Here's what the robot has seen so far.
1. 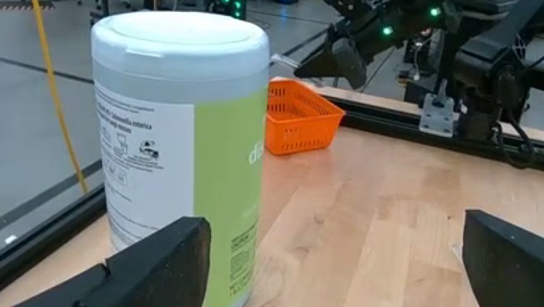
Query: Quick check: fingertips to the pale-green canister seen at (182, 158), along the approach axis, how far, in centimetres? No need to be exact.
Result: 13 cm.
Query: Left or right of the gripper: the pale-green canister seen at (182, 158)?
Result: Left.
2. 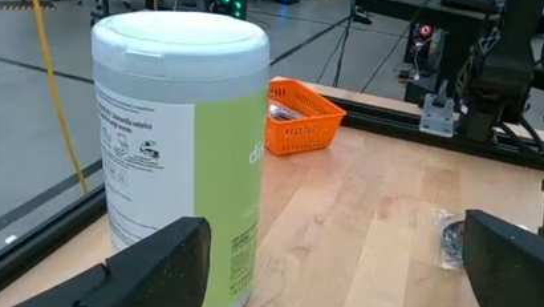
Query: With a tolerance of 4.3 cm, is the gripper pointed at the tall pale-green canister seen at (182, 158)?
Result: No.
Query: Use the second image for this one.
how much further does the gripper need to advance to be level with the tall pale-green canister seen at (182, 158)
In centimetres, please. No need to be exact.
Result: 13 cm.
